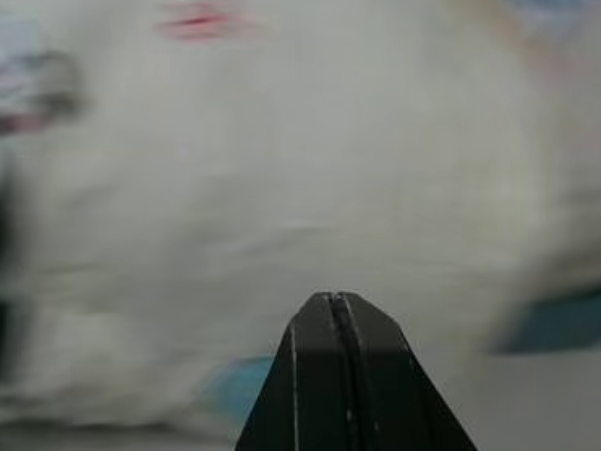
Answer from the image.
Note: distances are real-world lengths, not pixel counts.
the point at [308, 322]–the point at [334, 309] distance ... 0.2 inches.
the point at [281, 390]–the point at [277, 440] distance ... 0.3 inches.
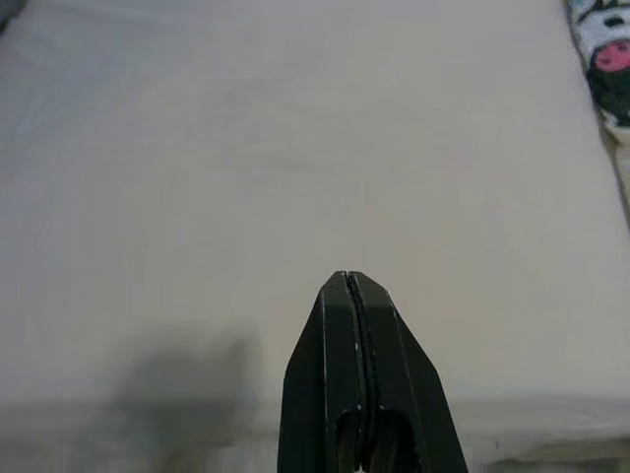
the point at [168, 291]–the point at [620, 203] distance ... 15.8 inches.
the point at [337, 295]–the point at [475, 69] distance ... 18.6 inches.
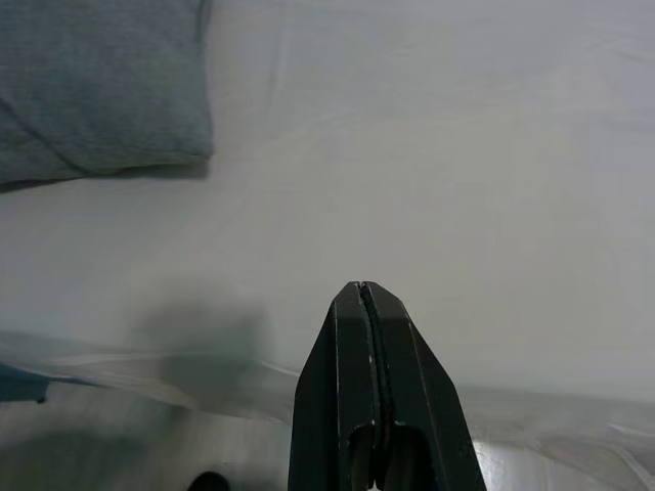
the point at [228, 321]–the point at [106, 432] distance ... 30.3 inches.
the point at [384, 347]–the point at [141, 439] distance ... 37.3 inches.
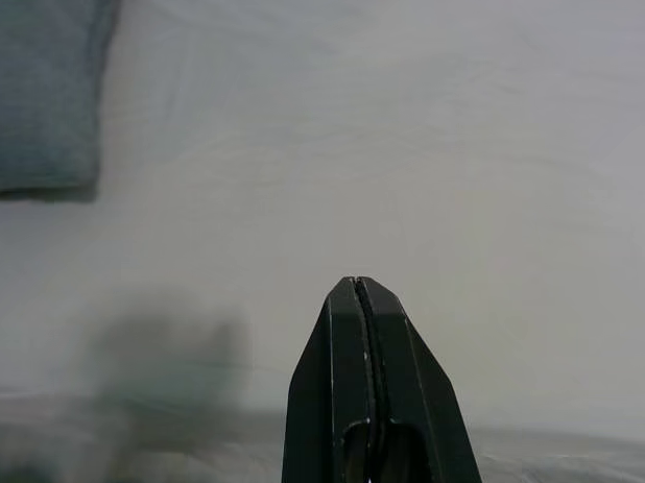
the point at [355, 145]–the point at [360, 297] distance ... 10.7 inches.
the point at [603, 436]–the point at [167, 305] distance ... 11.2 inches.
